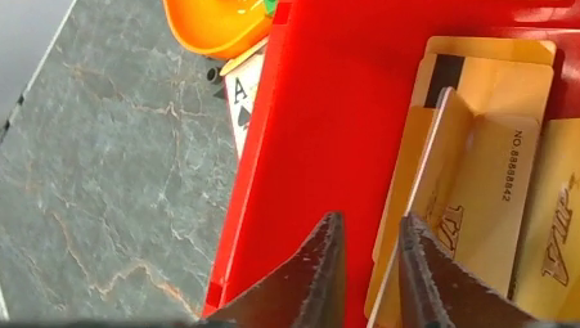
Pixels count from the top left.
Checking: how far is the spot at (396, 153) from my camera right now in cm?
around 21.8 centimetres

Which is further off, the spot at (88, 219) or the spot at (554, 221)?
the spot at (88, 219)

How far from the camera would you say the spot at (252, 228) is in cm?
around 17.5 centimetres

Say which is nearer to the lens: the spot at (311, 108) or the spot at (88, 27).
the spot at (311, 108)

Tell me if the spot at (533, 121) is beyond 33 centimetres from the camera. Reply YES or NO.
NO

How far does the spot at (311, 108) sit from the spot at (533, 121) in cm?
around 7.5 centimetres

